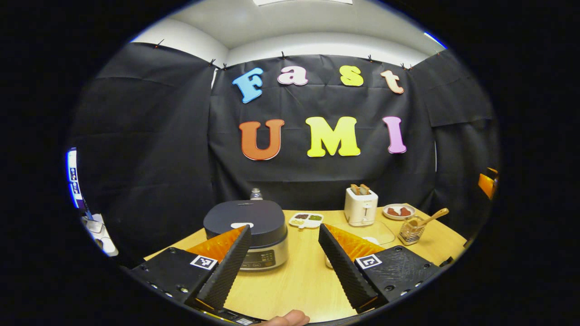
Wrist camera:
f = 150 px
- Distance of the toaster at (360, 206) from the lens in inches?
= 19.6
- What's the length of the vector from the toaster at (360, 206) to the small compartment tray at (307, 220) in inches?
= 10.7
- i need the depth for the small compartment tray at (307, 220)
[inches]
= 25.4
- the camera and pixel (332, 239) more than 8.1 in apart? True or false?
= false
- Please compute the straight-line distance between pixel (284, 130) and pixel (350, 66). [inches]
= 31.5
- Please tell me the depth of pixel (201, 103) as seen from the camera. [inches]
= 34.3
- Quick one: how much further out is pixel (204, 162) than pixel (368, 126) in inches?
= 4.7
